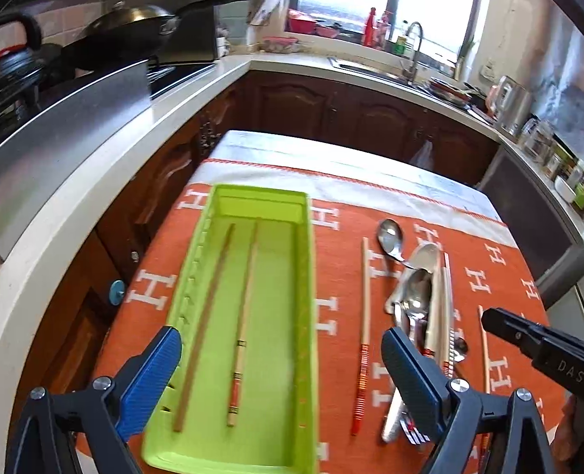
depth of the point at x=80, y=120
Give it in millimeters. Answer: 208 mm, roughly.
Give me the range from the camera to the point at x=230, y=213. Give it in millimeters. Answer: 329 mm, roughly.
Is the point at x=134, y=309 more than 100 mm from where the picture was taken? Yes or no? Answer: Yes.
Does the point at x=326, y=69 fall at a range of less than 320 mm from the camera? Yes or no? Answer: No.
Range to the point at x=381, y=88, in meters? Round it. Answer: About 0.81 m.
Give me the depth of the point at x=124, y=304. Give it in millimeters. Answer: Looks like 223 mm.
